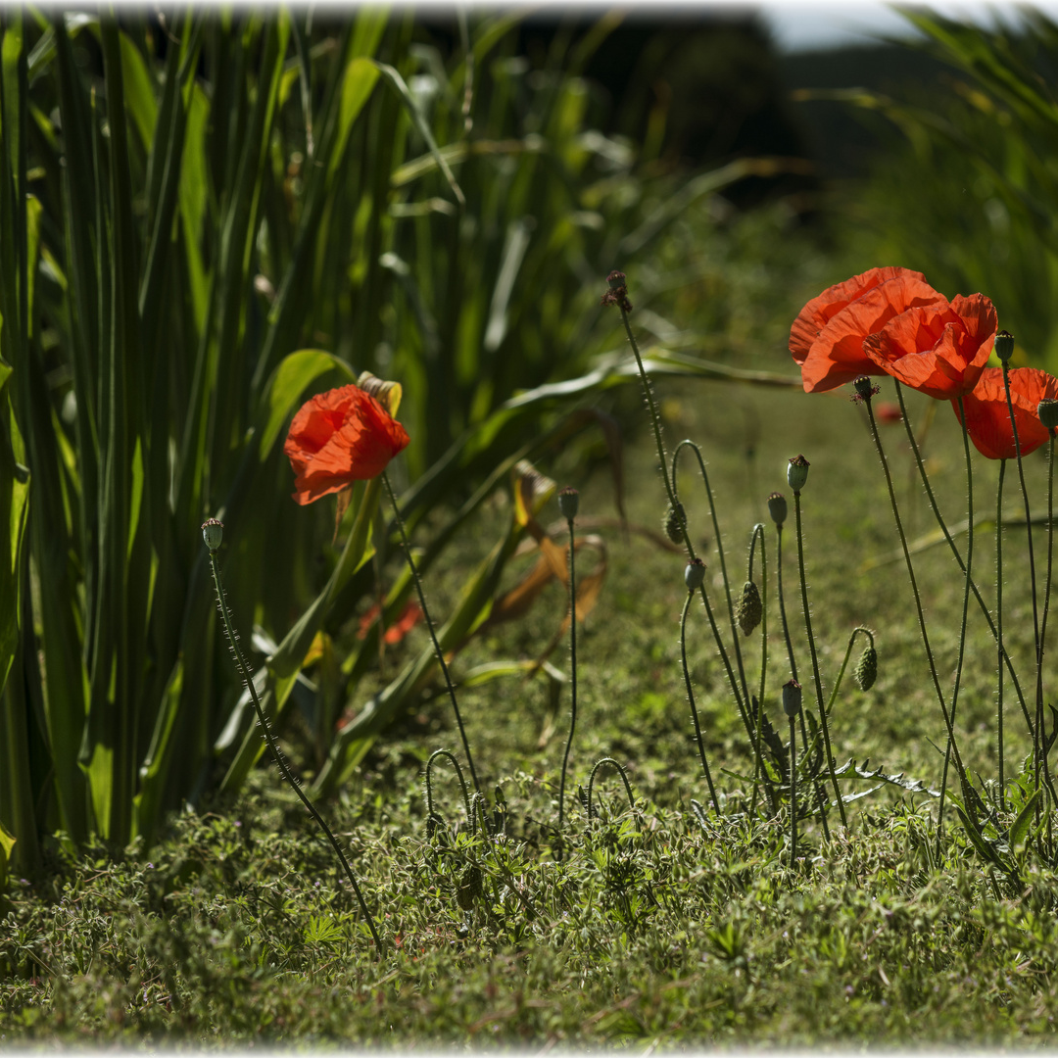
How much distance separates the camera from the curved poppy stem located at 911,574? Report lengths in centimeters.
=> 78.3 centimeters
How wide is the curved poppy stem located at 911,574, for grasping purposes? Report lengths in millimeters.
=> 3 millimeters
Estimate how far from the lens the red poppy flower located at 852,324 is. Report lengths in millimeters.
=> 773 millimeters
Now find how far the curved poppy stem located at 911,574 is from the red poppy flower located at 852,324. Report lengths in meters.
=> 0.132 meters
